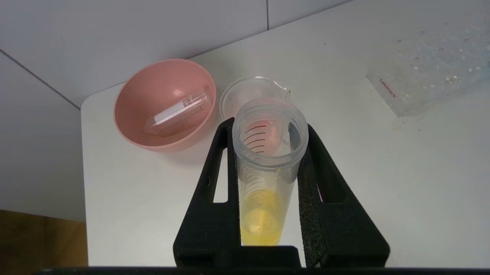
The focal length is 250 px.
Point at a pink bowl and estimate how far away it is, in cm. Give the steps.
Location: (172, 77)
Endpoints: (114, 105), (214, 105)
Size in the image = 214 - 114 = 100 px
Real size ≈ 14.5 cm
Distance from the camera = focal length × real size / size in the image = 250 × 14.5 / 100 = 36.2 cm
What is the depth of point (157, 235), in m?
0.349
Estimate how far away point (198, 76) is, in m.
0.380
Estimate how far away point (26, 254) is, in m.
1.137
